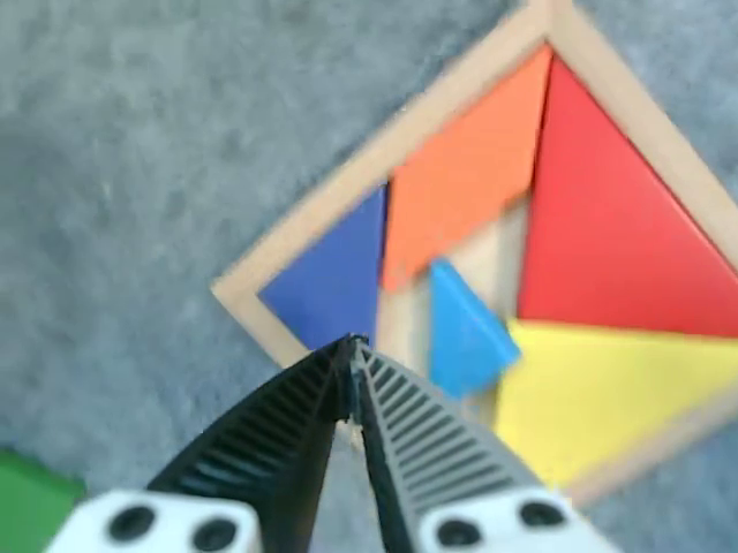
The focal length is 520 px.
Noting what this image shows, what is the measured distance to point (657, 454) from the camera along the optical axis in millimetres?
146

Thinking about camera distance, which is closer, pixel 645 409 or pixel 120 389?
pixel 645 409

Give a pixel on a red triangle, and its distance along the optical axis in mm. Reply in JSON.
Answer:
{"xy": [611, 230], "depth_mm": 133}

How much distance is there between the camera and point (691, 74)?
5.14 inches

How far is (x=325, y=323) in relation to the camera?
148 millimetres

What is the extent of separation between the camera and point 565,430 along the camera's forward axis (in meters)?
0.147

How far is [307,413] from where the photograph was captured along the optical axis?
0.333 ft

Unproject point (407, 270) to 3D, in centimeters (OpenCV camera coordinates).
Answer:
(1.1, -0.2, 14.1)

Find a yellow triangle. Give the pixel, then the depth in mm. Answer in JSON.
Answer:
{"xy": [600, 391], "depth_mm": 143}

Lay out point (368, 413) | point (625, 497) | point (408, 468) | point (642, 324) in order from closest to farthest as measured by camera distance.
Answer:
point (408, 468) → point (368, 413) → point (642, 324) → point (625, 497)

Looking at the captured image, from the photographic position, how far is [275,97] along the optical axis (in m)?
0.146

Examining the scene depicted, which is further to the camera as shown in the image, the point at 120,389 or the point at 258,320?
the point at 120,389

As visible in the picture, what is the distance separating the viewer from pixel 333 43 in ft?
0.462

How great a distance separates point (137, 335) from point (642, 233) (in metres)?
0.151

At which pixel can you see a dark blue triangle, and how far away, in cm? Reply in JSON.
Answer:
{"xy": [336, 277], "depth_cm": 14.5}

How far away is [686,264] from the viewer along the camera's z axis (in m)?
0.132

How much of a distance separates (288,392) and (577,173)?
0.088 m

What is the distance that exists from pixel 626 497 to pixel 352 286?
0.106m

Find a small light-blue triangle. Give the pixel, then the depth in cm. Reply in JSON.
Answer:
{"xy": [467, 333], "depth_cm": 14.1}

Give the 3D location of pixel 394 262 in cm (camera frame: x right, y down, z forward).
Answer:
(0.7, -0.4, 14.1)

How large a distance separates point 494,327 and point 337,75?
80 millimetres
